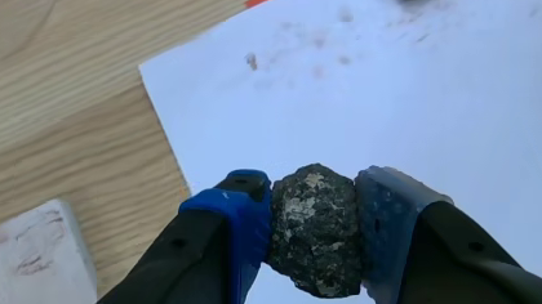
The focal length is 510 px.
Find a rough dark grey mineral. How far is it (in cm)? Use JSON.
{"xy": [315, 236], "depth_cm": 12.4}
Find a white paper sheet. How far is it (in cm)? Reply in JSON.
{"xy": [515, 88], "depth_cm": 21.9}
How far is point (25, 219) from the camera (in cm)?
21.5
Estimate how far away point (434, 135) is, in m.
0.218
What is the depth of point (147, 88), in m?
0.235
